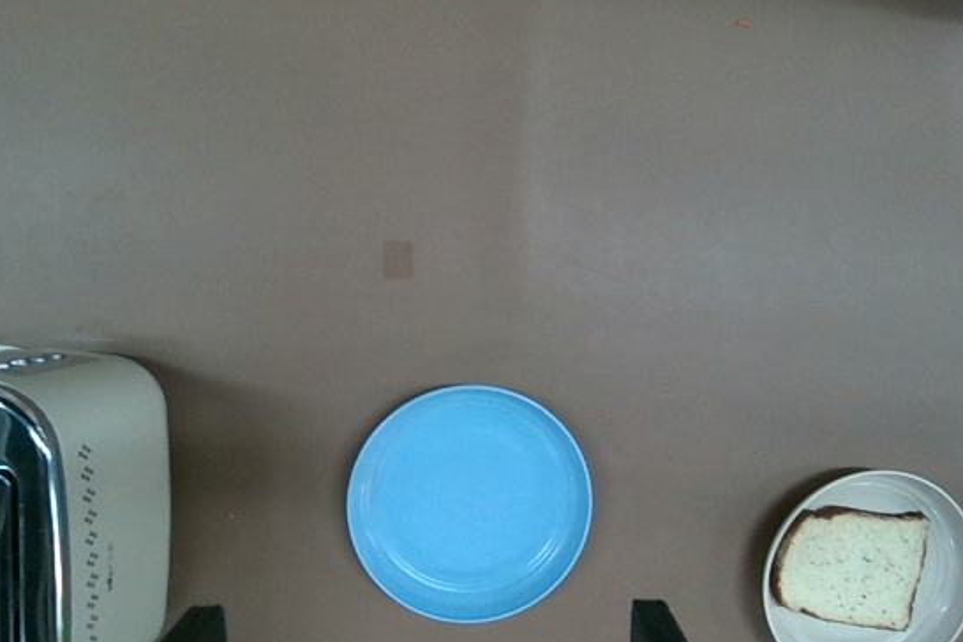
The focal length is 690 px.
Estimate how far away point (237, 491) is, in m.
0.558
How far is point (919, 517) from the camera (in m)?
0.597
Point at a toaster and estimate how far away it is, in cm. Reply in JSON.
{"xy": [37, 448], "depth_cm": 36.6}
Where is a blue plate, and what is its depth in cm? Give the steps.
Position in the image: (468, 512)
Edge pixels: (348, 504), (591, 504)
Size in the image = 591 - 348 = 243 px
True size ≈ 19.9 cm
Distance from the camera = focal length * true size / size in the image = 690 * 19.9 / 243 = 56.5 cm
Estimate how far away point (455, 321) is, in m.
0.559
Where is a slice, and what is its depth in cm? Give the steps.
Position in the image: (849, 565)
Edge pixels: (841, 622), (855, 510)
Size in the image = sqrt((855 - 841)^2 + (622 - 510)^2) = 113 px
True size ≈ 10.0 cm
Distance from the camera = focal length * true size / size in the image = 690 * 10.0 / 113 = 61.1 cm
